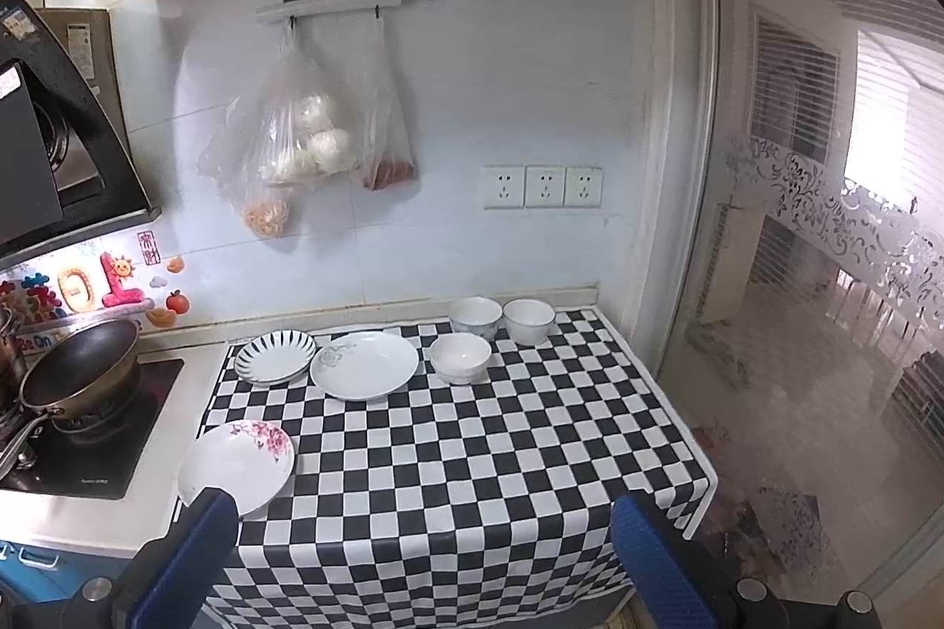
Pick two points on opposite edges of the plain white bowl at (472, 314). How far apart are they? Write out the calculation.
True size ≈ 11.0 cm
Edge pixels: (449, 310), (498, 321)
Size in the image = sqrt((498 - 449)^2 + (321 - 310)^2) = 50 px
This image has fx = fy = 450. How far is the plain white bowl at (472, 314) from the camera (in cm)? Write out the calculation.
Depth = focal length * true size / size in the image = 450 * 11.0 / 50 = 99.0 cm
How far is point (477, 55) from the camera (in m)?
0.688
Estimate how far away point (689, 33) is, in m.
0.521
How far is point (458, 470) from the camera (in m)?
0.668
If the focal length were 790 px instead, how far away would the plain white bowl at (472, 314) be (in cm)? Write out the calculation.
Depth = focal length * true size / size in the image = 790 * 11.0 / 50 = 173.8 cm
